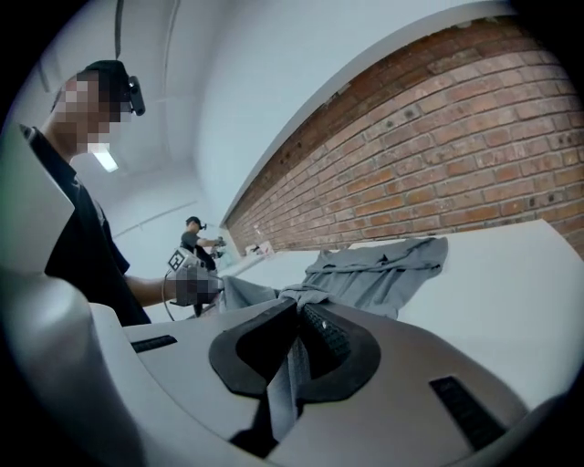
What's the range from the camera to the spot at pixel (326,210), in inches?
Around 30.7 in.

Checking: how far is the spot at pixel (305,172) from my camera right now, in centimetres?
Around 77.3 cm.

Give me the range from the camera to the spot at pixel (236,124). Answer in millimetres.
Around 806 mm.

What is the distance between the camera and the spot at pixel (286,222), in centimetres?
Around 109.2 cm.

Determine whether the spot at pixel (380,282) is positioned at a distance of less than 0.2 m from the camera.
No.

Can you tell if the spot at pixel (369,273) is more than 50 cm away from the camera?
No.

